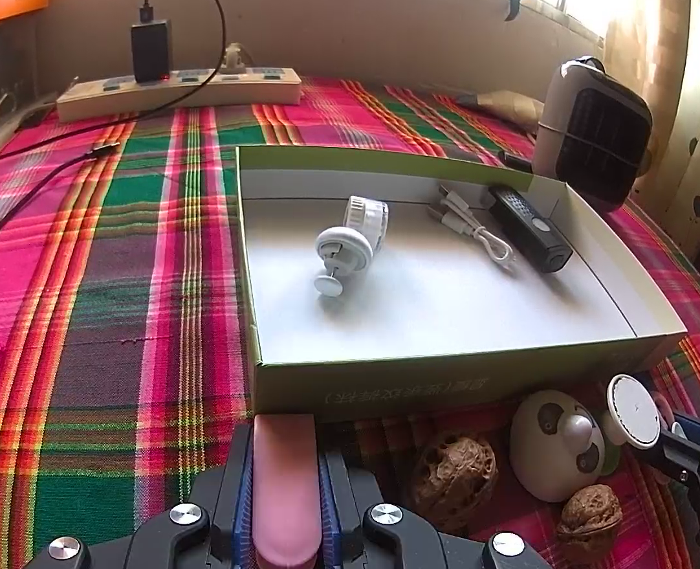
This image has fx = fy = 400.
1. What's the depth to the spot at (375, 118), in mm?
Approximately 390 mm
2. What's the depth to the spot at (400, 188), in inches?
Approximately 9.6 in
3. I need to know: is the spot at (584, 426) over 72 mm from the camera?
Yes
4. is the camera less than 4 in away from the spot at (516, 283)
No
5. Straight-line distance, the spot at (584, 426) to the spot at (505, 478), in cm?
Approximately 3.5 cm
